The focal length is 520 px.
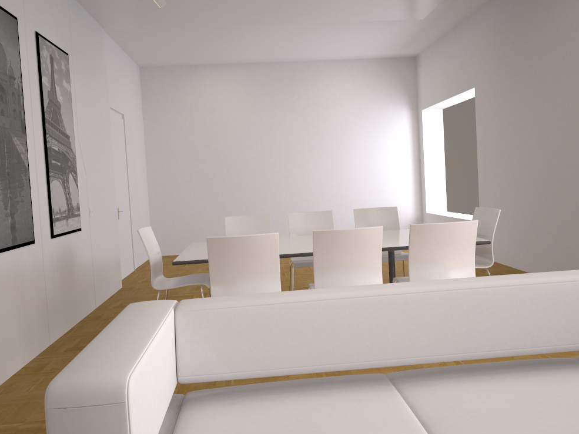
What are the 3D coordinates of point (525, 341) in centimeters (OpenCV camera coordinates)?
(83, 44, 184)

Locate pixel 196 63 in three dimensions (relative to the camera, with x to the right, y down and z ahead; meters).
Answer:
(-1.70, -2.80, 9.47)

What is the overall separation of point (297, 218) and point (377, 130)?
498 cm

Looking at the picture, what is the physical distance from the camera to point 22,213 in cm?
397

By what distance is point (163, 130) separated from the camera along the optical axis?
9623mm

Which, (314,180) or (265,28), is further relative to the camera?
(314,180)

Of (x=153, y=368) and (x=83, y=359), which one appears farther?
(x=153, y=368)

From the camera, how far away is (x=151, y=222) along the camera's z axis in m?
9.71

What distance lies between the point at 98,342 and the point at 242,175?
8.44 m

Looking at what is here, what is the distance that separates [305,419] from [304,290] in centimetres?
46

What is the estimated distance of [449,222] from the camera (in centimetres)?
348

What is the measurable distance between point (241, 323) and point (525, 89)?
549cm

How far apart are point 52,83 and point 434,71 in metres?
6.42

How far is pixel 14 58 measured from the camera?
3.97 metres

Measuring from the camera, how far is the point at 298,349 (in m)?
1.79

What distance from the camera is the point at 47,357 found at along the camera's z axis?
13.4 ft

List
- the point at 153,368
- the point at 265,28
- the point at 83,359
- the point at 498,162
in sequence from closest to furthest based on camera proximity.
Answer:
the point at 83,359 → the point at 153,368 → the point at 498,162 → the point at 265,28

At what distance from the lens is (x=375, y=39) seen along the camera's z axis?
27.8ft

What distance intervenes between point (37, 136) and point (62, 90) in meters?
0.80

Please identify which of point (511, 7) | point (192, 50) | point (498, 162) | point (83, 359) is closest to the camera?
point (83, 359)

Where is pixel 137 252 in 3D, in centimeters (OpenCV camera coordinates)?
(-248, 59, 857)

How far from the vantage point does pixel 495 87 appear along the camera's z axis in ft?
22.2

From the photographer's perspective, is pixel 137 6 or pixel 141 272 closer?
pixel 137 6
